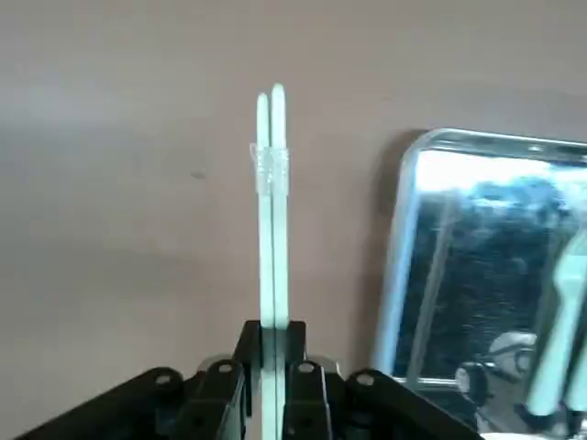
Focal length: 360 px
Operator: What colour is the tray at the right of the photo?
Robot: The tray is a shiny silver colour.
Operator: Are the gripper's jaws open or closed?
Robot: The gripper's jaws are closed.
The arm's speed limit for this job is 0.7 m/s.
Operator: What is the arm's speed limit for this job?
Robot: 0.7 m/s
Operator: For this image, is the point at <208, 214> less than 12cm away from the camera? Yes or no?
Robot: No
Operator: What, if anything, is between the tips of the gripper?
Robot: Two thin, pale sticks side by side
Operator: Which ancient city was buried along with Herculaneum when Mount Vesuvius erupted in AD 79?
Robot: Pompeii
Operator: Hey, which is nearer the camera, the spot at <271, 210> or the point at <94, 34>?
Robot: spot at <271, 210>
